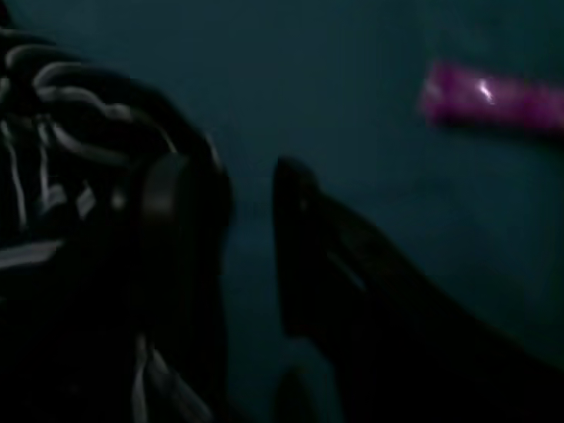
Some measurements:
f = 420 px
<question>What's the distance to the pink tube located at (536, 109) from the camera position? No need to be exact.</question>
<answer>The depth is 0.20 m.</answer>
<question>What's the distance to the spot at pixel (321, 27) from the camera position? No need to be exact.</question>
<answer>The depth is 0.22 m.</answer>
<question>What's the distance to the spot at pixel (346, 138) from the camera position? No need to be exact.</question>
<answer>The depth is 0.21 m.</answer>
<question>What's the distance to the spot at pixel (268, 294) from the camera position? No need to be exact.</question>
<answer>The depth is 0.21 m.</answer>
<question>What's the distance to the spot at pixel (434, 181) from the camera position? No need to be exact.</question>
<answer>The depth is 0.20 m.</answer>
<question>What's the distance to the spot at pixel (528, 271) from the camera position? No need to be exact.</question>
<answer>The depth is 0.20 m.</answer>
